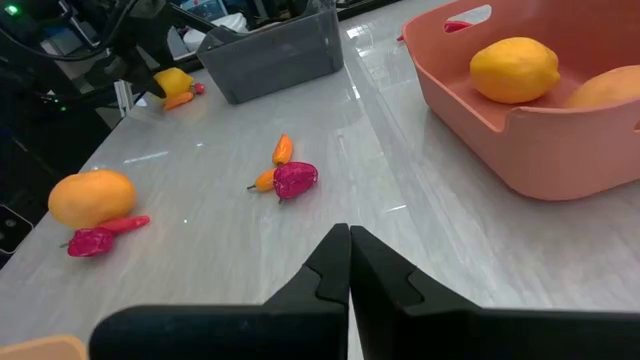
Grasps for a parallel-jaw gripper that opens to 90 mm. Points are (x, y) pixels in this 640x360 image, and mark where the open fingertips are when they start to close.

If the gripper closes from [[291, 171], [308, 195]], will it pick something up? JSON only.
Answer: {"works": true}

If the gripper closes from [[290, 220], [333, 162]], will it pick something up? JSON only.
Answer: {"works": false, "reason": "slips"}

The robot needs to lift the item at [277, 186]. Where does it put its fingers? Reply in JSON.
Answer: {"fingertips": [[270, 213], [315, 159]]}

